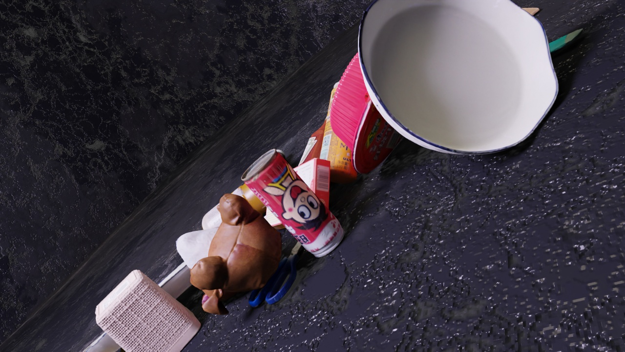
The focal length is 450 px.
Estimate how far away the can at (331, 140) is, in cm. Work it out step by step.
Edges: (334, 85), (353, 181)
Actual span ~ 14.5 cm
Apparent span = sqrt((353 - 334)**2 + (181 - 85)**2) = 98 px
Distance = focal length * actual span / apparent span = 450 * 14.5 / 98 = 66.6 cm
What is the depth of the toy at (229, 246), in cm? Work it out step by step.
Edges: (201, 306), (279, 232)
Actual span ~ 14.0 cm
Apparent span = sqrt((279 - 201)**2 + (306 - 232)**2) = 108 px
Distance = focal length * actual span / apparent span = 450 * 14.0 / 108 = 58.3 cm
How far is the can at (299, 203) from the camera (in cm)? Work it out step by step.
Edges: (257, 159), (337, 246)
Actual span ~ 14.0 cm
Apparent span = sqrt((337 - 257)**2 + (246 - 159)**2) = 118 px
Distance = focal length * actual span / apparent span = 450 * 14.0 / 118 = 53.4 cm
